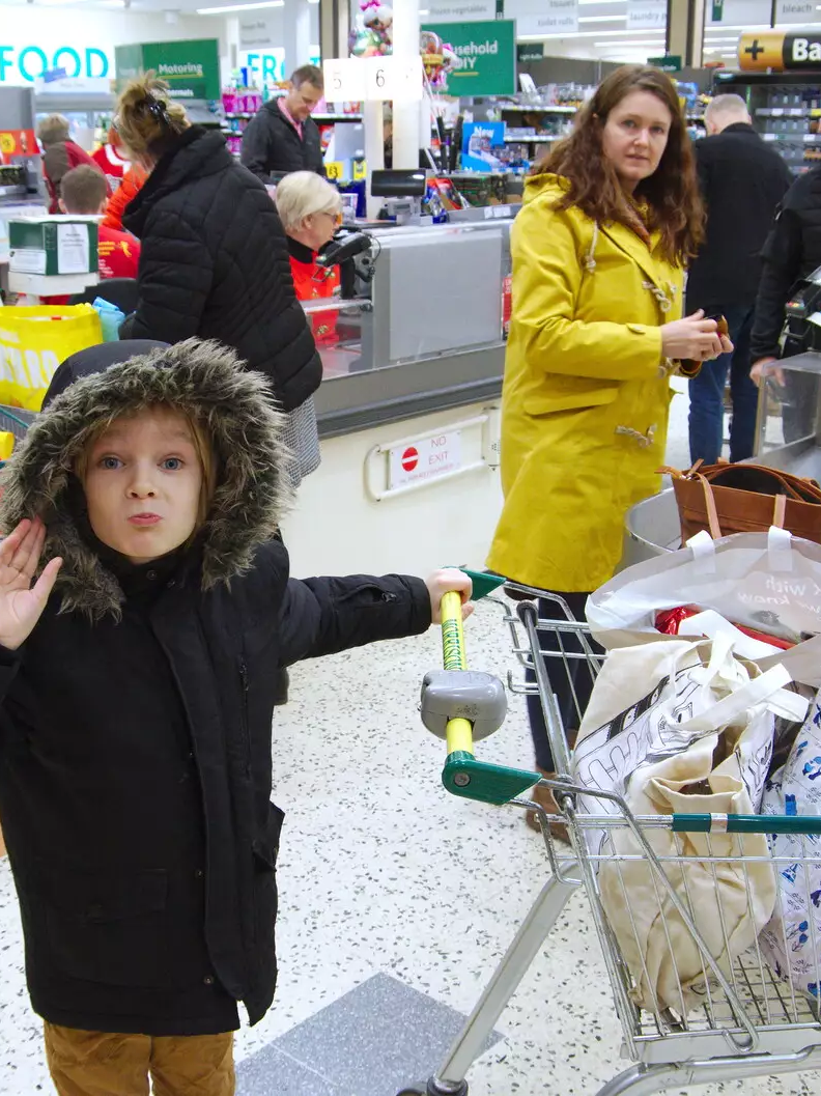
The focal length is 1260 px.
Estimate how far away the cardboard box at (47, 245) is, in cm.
378.5
